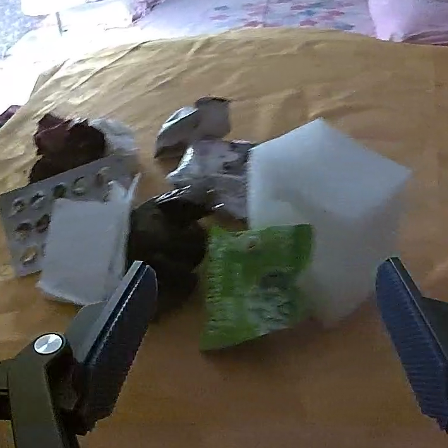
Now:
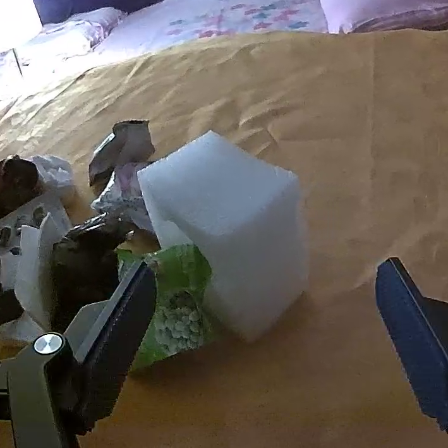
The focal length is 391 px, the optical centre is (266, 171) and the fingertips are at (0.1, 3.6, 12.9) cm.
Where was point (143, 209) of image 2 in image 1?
[233, 186]
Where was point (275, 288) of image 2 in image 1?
[367, 275]
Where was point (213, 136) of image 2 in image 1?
[322, 123]
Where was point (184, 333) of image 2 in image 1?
[274, 314]
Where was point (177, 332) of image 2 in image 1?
[267, 312]
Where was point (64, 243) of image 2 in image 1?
[145, 209]
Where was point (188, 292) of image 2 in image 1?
[283, 273]
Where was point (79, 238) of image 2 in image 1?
[161, 206]
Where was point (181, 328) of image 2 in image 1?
[271, 308]
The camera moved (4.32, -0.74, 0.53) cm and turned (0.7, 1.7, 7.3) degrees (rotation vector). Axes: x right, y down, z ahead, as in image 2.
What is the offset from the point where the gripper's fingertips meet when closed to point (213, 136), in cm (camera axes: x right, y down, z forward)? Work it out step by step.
Match in image 1: (322, 123)
Lens distortion: small
Corrected for the turn = (322, 123) rotated by (-0.7, -1.7, -7.3) degrees = (304, 122)
Shift in x = 304 − 213 = 91 px
Pixels from centre = 304 − 266 = 38 px
Depth = (focal length × move right − pixels from centre × move ahead) / shift = (391 × 4.32 − 38 × 0.53) / 91 = (1689.12 − 20.14) / 91 = 1668.98 / 91 = 18.3 cm
Right of the camera = (x − centre x) × depth / focal length = (213 − 266) × 18.3 / 391 = -2.5 cm
Down from the camera = (y − centre y) × depth / focal length = (136 − 171) × 18.3 / 391 = -1.6 cm
Offset = (right, down, depth) − fingertips = (-2.5, -1.6, 18.3) − (0.1, 3.6, 12.9) = (-2.6, -5.2, 5.4) cm
Would closing now pinch that exact spot? no
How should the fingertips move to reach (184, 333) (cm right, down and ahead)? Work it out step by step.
Match in image 1: (274, 314)
Lens distortion: too large to triangulate
Depth ≈ 15.7 cm
Right of the camera ≈ -3.6 cm
Down from the camera ≈ 7.1 cm
Offset = (right, down, depth) − fingertips = (-3.6, 7.1, 15.7) − (0.1, 3.6, 12.9) = (-3.7, 3.5, 2.8) cm
Would closing now pinch that exact spot? no
